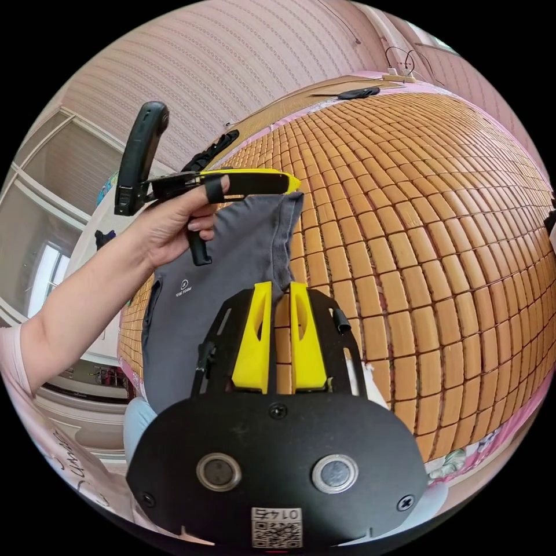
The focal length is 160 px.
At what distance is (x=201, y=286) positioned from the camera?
0.274 metres

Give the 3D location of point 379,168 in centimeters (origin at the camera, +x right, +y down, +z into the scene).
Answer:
(14.7, -16.4, 16.9)

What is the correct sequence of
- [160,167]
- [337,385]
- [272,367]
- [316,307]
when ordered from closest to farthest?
[337,385] → [316,307] → [272,367] → [160,167]

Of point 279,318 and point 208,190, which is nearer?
point 208,190

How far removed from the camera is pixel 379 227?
14.8cm

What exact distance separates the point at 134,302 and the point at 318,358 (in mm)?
889

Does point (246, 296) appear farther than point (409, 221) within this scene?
No

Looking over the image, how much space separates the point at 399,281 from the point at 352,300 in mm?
48

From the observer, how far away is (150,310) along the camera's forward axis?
382 mm

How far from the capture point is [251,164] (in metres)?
0.380

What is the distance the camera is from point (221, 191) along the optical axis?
0.453 feet

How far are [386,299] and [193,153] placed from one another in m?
1.930

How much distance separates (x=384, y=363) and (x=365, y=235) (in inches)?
4.98

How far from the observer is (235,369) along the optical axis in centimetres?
6.3

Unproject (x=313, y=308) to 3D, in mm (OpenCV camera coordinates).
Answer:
(22, 15, 92)

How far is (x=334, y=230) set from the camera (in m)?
0.176

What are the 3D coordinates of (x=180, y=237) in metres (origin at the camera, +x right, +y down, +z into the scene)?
(-0.114, -0.055, 0.173)

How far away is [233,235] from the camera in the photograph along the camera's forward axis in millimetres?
271

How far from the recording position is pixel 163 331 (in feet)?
1.009

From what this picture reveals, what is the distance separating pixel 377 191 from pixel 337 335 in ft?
0.625

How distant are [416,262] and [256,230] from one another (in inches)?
8.24

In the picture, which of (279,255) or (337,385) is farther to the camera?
(279,255)

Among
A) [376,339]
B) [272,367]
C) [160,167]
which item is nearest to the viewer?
[376,339]
